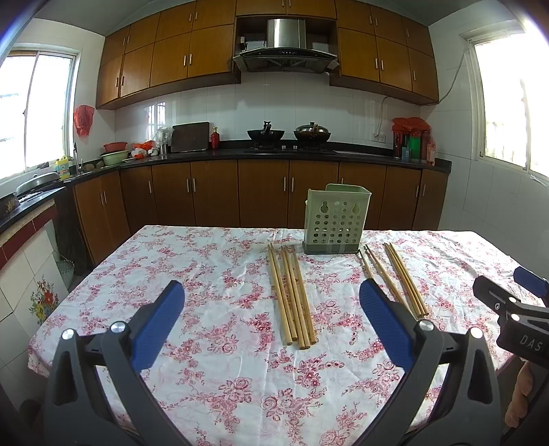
Which one is closer up, point (240,245) or point (143,199)? Point (240,245)
Find the distance between point (182,218) and the camera. Approx. 1.63 meters
What is the distance between the camera and point (331,233)? Approx. 0.42 meters
Find the distance between point (296,147) and the camera. Approx. 1.57 meters
Is distance camera to point (301,278) smaller than 0.69 meters? Write 1 for yes and 0 for no. 1
